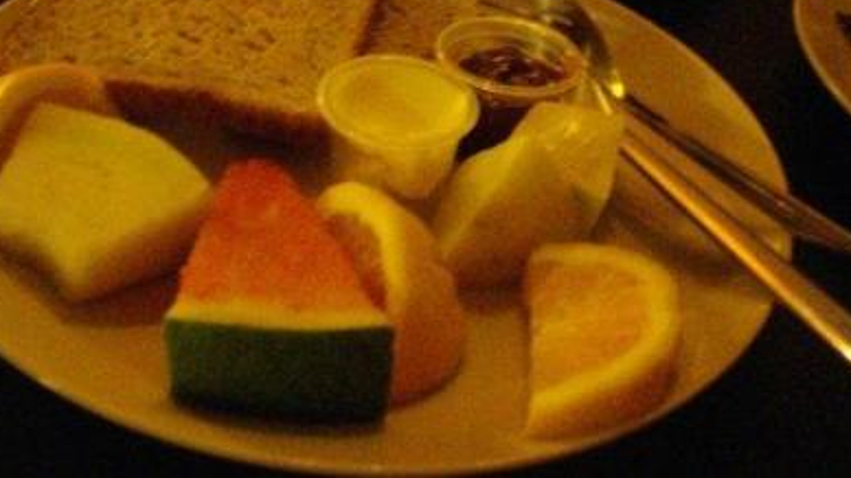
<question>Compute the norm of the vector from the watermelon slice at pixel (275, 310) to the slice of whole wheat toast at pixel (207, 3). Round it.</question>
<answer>18 cm</answer>
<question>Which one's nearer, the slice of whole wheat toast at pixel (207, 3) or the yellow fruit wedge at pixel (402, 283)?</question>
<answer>The yellow fruit wedge</answer>
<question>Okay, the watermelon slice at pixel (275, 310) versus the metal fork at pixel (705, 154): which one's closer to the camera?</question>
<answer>The watermelon slice</answer>
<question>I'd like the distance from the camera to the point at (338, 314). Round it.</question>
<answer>45 cm</answer>
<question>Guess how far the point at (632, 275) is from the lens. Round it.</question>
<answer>49 cm</answer>
